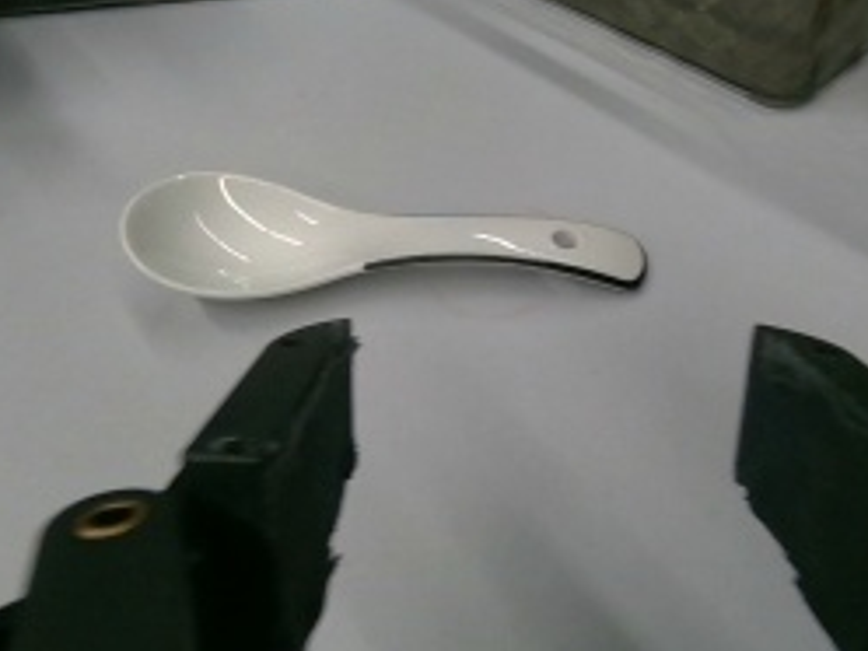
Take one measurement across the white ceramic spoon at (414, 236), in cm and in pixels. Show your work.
True span ≈ 13.1 cm
Opposite edges: (120, 236), (631, 236)
Span in the image = 631 - 120 = 511 px
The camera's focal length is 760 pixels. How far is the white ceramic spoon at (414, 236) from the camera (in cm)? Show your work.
Distance = focal length * true span / span in the image = 760 * 13.1 / 511 = 19.5 cm
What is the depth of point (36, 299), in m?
0.22
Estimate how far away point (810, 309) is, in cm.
17.1
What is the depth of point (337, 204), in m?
0.22
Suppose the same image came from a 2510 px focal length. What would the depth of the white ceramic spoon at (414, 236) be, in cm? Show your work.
Distance = focal length * true span / span in the image = 2510 * 13.1 / 511 = 64.3 cm
